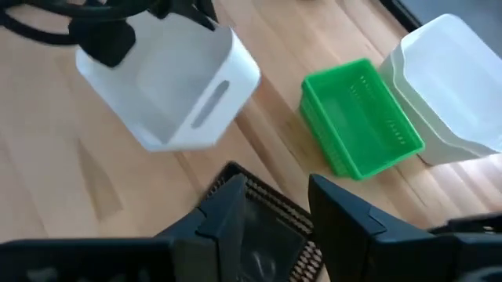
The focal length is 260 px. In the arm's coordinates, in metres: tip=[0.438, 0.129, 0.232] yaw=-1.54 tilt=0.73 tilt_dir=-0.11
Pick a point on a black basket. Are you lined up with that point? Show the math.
Black basket: at (281, 257)
Where the gripper would land if lowered vertically: (239, 220)
Offset right in the image: about 0.054 m
Offset up in the image: about -0.045 m
Image right, in the arm's axes = (cos(yaw), sin(yaw)) = (cos(-1.54), sin(-1.54)) = (0.031, -1.000)
Image up, in the arm's axes = (-sin(yaw), cos(yaw)) = (1.000, 0.031)
Move = offset right * image right + offset up * image up = 0.054 * (0.031, -1.000) + (-0.045) * (1.000, 0.031) = (-0.043, -0.055) m
Target = tip + move = (0.438, 0.129) + (-0.043, -0.055) = (0.395, 0.074) m
Length of the move = sqrt((-0.043)^2 + (-0.055)^2) = 0.070 m
Lined up (within 0.02 m)? 0.070 >= 0.02, so no
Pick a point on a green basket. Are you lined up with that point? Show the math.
Green basket: at (361, 128)
Where the gripper would land if lowered vertically: (239, 220)
Offset right in the image: about 0.191 m
Offset up in the image: about 0.142 m
Image right, in the arm's axes = (cos(yaw), sin(yaw)) = (cos(-1.54), sin(-1.54)) = (0.031, -1.000)
Image up, in the arm's axes = (-sin(yaw), cos(yaw)) = (1.000, 0.031)
Move = offset right * image right + offset up * image up = 0.191 * (0.031, -1.000) + 0.142 * (1.000, 0.031) = (0.148, -0.187) m
Target = tip + move = (0.438, 0.129) + (0.148, -0.187) = (0.586, -0.058) m
Length of the move = sqrt(0.148^2 + (-0.187)^2) = 0.238 m
Lined up (within 0.02 m)? 0.238 >= 0.02, so no
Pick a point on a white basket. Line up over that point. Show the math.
White basket: at (159, 103)
Where the gripper would land if lowered vertically: (239, 220)
Offset right in the image: about -0.096 m
Offset up in the image: about 0.115 m
Image right, in the arm's axes = (cos(yaw), sin(yaw)) = (cos(-1.54), sin(-1.54)) = (0.031, -1.000)
Image up, in the arm's axes = (-sin(yaw), cos(yaw)) = (1.000, 0.031)
Move = offset right * image right + offset up * image up = -0.096 * (0.031, -1.000) + 0.115 * (1.000, 0.031) = (0.112, 0.100) m
Target = tip + move = (0.438, 0.129) + (0.112, 0.100) = (0.550, 0.229) m
Length of the move = sqrt(0.112^2 + 0.100^2) = 0.150 m
Already lined up (within 0.02 m)? 0.150 >= 0.02, so no
